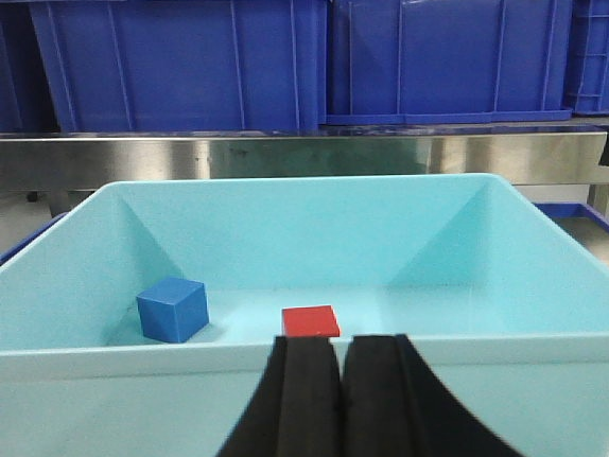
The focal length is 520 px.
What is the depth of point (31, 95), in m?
0.657
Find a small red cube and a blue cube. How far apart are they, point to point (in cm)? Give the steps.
Small red cube: pixel (310, 322), depth ≈ 34.2 cm
Blue cube: pixel (171, 309), depth ≈ 36.5 cm
Gap across the image ≈ 9.8 cm
Depth gap = 36.5 - 34.2 = 2.3 cm
Straight-line distance = sqrt(gap across the image^2 + depth gap^2) = sqrt(9.8^2 + 2.3^2) = 10.1 cm
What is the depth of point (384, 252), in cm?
44.3
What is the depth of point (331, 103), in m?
0.731
